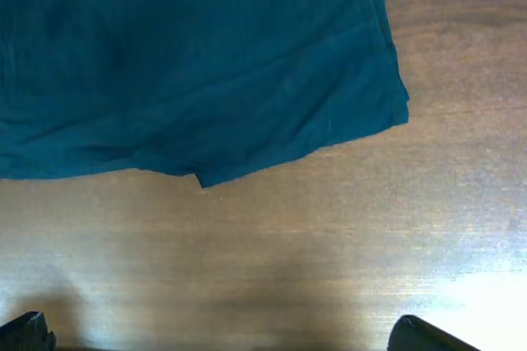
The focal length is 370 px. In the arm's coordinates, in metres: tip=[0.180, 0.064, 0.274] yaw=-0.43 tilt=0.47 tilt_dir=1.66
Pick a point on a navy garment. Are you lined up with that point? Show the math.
Navy garment: pixel (203, 86)
Where the gripper would land: (289, 227)
Offset right in the picture ≈ -0.088 m
Offset up in the picture ≈ 0.144 m
Picture right, in the arm's axes = (cos(yaw), sin(yaw)) = (cos(-0.43), sin(-0.43)) = (0.909, -0.417)
Picture up, in the arm's axes = (-sin(yaw), cos(yaw)) = (0.417, 0.909)
Move = offset right × picture right + offset up × picture up = -0.088 × (0.909, -0.417) + 0.144 × (0.417, 0.909) = (-0.020, 0.168) m
Target = tip + move = (0.180, 0.064) + (-0.020, 0.168) = (0.160, 0.232) m
Distance to move = √((-0.020)² + 0.168²) = 0.169 m
Lined up (within 0.02 m)? 0.169 ≥ 0.02, so no
